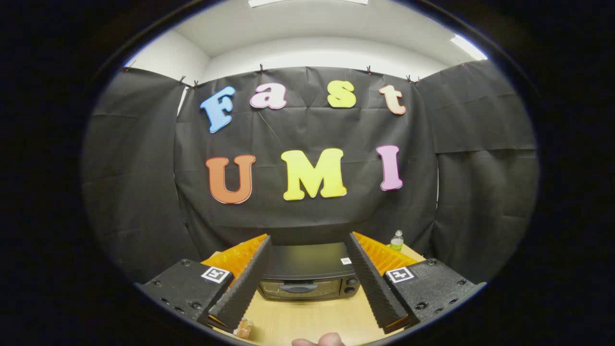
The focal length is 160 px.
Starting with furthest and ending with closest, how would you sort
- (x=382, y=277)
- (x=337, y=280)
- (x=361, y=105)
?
(x=361, y=105) → (x=337, y=280) → (x=382, y=277)

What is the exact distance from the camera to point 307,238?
0.792 metres

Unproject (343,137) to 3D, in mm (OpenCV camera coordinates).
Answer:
(182, -254, 864)

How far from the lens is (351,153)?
0.863m

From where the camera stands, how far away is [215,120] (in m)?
0.757

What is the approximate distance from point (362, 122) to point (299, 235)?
2.813ft

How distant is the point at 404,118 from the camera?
89.5cm

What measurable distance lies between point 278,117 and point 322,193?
1.809 ft

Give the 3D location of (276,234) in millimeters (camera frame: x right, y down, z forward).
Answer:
(-196, 372, 772)

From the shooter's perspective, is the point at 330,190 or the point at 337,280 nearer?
the point at 337,280

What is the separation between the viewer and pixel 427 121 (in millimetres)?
873

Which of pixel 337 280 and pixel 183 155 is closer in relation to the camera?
pixel 337 280

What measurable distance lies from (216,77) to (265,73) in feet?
1.354

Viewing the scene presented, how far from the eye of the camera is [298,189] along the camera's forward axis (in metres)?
0.816

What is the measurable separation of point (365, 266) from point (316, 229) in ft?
2.498

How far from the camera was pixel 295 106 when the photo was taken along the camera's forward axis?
829 mm

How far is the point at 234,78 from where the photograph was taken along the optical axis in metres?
0.767

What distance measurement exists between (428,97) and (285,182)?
1336 millimetres

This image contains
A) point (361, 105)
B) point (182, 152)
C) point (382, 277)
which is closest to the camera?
point (382, 277)

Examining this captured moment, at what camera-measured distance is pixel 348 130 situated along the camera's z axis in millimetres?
870

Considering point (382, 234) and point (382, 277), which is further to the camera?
point (382, 234)

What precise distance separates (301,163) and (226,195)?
46.6 cm

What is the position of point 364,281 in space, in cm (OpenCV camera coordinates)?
(3.8, 8.8, 8.0)
